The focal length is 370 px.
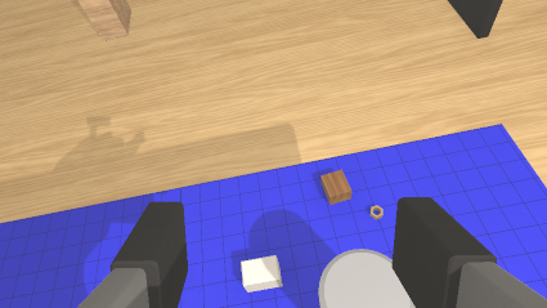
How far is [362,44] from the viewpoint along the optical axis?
1571 millimetres

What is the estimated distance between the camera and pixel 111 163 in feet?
4.559

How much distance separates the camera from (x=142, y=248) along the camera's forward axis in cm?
8.6

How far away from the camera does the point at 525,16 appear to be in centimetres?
153.6

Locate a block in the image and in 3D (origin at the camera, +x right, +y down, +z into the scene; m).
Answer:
(261, 273), at (-0.013, 0.120, 0.379)

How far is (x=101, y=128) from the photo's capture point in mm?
1499

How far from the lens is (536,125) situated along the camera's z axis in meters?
1.250

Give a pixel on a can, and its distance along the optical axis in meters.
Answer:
(363, 306), 0.265 meters

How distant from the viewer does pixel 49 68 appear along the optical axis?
177.1 centimetres

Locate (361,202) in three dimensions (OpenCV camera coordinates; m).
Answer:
(0.100, 0.056, 0.439)

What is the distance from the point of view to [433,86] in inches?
54.88

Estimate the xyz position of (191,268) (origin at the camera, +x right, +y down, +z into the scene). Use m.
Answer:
(-0.094, 0.129, 0.420)

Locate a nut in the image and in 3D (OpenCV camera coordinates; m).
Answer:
(379, 209), at (0.117, 0.062, 0.427)
